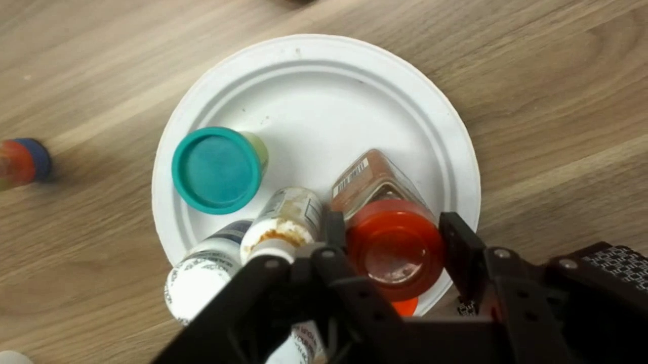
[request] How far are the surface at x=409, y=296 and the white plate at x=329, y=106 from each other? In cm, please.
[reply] About 13.8 cm
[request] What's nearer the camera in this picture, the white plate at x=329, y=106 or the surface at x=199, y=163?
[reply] The surface at x=199, y=163
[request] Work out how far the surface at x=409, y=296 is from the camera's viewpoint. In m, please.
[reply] About 0.163 m
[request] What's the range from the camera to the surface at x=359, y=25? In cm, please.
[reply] About 23.7 cm
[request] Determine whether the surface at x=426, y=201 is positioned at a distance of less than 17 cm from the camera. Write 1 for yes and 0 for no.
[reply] 0
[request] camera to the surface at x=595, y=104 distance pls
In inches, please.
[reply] About 9.4 in
